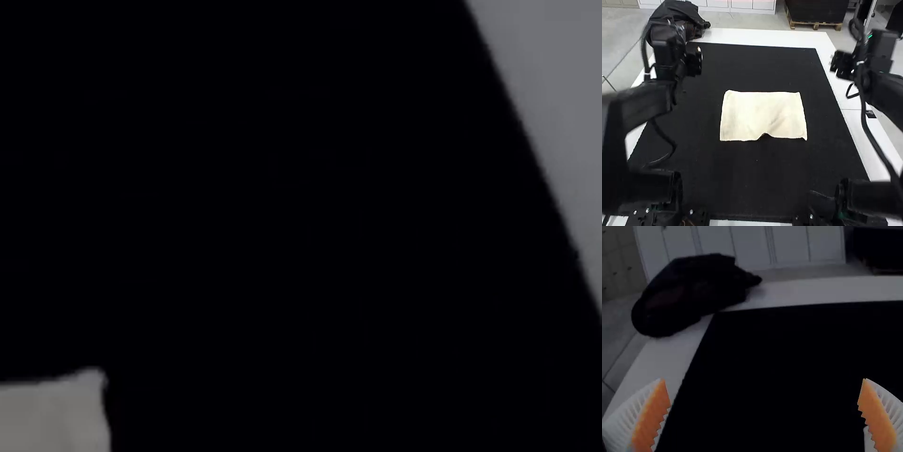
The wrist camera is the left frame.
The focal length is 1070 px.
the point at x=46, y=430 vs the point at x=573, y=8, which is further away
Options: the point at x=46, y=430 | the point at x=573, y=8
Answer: the point at x=573, y=8
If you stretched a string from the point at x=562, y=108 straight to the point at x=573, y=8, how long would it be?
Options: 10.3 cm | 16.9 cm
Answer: 10.3 cm
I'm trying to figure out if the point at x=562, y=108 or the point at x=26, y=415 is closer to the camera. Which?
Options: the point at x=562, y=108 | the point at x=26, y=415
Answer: the point at x=26, y=415
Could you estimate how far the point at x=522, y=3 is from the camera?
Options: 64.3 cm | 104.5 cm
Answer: 64.3 cm
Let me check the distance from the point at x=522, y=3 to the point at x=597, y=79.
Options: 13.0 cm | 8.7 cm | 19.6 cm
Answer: 8.7 cm
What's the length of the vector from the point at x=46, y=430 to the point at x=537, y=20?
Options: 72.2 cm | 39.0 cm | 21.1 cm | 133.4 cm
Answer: 39.0 cm
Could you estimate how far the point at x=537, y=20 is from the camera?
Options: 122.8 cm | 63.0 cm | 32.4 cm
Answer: 63.0 cm
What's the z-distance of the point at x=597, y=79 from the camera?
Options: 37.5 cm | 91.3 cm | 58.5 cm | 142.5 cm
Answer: 58.5 cm
